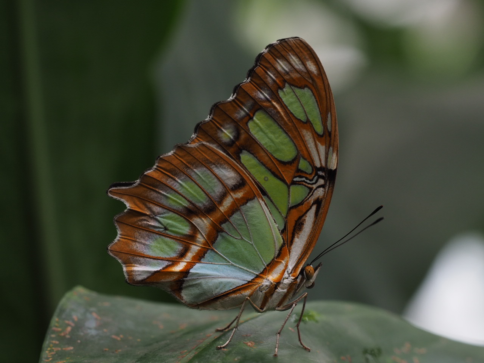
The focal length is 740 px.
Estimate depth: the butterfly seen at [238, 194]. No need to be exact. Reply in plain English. Approximately 146 mm.
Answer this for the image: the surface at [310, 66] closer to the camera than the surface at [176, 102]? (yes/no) Yes
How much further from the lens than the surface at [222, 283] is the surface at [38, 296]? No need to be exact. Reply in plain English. Estimated 22 mm.
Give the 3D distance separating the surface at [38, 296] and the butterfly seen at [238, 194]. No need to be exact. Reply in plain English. Best guess: 56 mm.
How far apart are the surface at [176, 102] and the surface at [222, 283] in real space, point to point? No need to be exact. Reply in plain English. Around 81 mm, point to point.
